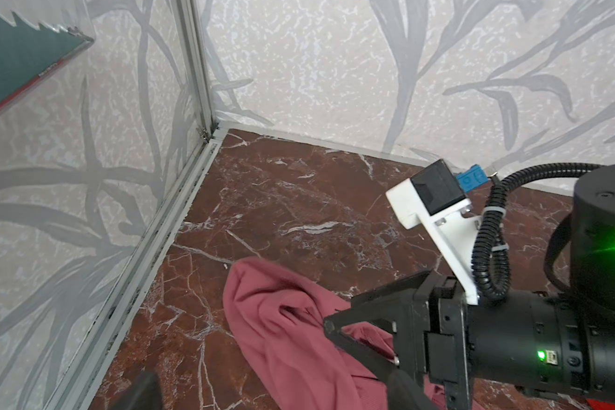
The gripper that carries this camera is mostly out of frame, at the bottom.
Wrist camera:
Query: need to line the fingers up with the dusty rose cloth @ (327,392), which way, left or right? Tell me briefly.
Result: Right, that's it.
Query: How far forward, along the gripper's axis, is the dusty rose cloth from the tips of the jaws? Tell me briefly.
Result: Still 168 millimeters.
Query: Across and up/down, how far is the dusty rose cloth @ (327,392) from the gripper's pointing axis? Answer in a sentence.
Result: Go 59 millimeters to the right and 240 millimeters down.
